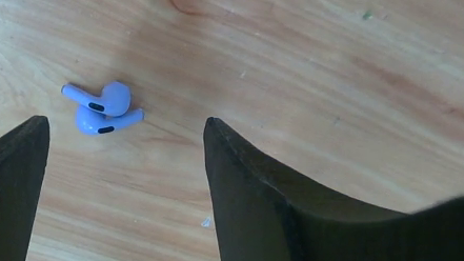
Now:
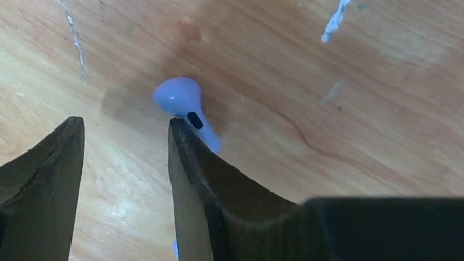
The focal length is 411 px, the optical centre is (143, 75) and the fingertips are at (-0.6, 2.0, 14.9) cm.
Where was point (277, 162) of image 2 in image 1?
[161, 32]
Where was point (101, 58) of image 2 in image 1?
out of view
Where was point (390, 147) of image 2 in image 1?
out of view
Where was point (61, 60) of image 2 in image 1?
out of view
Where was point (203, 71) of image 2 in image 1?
out of view
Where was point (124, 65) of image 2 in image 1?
out of view
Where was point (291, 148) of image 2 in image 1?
[168, 16]
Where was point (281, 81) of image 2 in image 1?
out of view
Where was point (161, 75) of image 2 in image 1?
out of view
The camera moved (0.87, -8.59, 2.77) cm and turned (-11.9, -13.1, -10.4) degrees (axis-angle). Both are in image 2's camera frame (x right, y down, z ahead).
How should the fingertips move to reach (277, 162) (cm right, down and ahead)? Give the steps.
Match in image 1: (161, 32)
Lens distortion: small
With the camera's turn undone = (161, 32) rotated by (11.9, 13.1, 10.4) degrees = (277, -48)
Disparity in y = -48 - 162 = -210 px
Pixels from centre = -48 - 75 = -123 px
Depth = (focal length × move down - pixels from centre × move ahead) / disparity = (411 × (-8.59) - (-123) × 2.77) / (-210) = (-3530.49 - (-340.71)) / (-210) = -3189.78 / (-210) = 15.2 cm
Right of the camera = (x - centre x) × depth / focal length = (277 - 143) × 15.2 / 411 = 5.0 cm
Down from the camera = (y - centre y) × depth / focal length = (162 - 75) × 15.2 / 411 = 3.2 cm
Offset = (right, down, depth) - fingertips = (5.0, 3.2, 15.2) - (-0.6, 2.0, 14.9) = (5.6, 1.2, 0.3) cm
Is that point where the fingertips would close? no
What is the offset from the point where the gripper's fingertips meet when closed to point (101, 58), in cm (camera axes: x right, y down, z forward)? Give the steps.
Match in image 1: out of view, so can't triangulate
Depth ≈ 15.2 cm
Right of the camera = (x - centre x) × depth / focal length = (101 - 143) × 15.2 / 411 = -1.6 cm
Down from the camera = (y - centre y) × depth / focal length = (58 - 75) × 15.2 / 411 = -0.6 cm
Offset = (right, down, depth) - fingertips = (-1.6, -0.6, 15.2) - (-0.6, 2.0, 14.9) = (-1.0, -2.6, 0.3) cm
Is that point where the fingertips would close? no
